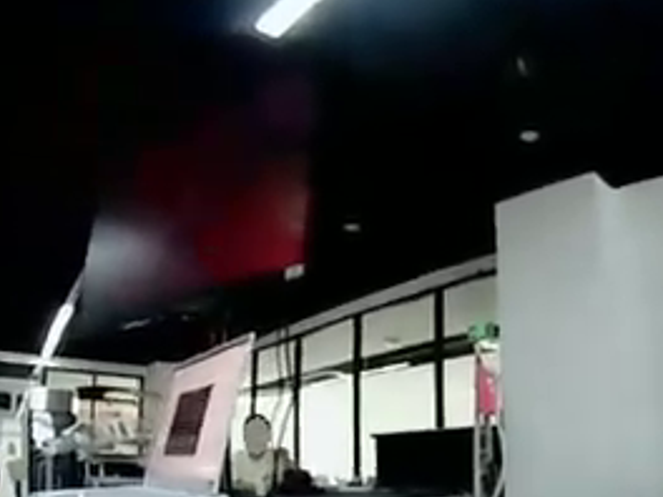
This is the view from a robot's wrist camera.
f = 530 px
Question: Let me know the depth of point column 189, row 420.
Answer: 0.85 meters

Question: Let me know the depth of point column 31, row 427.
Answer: 5.28 meters

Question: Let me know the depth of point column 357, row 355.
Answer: 4.86 meters

